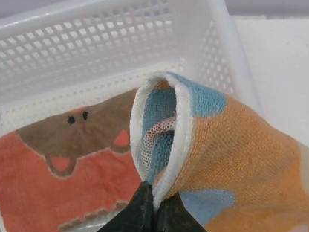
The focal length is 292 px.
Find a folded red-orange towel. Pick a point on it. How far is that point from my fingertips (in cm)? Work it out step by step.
Where the fingertips would meet: at (159, 188), depth: about 14.9 cm
Folded red-orange towel: at (53, 186), depth: about 33.8 cm
Ahead = object depth - fingertip depth = 33.8 - 14.9 = 18.9 cm
Right of the fingertips: about -13.1 cm
Down from the fingertips: about 1.8 cm
Distance = sqrt(ahead^2 + right^2 + down^2) = sqrt(18.9^2 + (-13.1)^2 + 1.8^2) = 23.1 cm
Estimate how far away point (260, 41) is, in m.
0.373
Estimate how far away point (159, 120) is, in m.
0.135
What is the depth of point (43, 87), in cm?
37.1
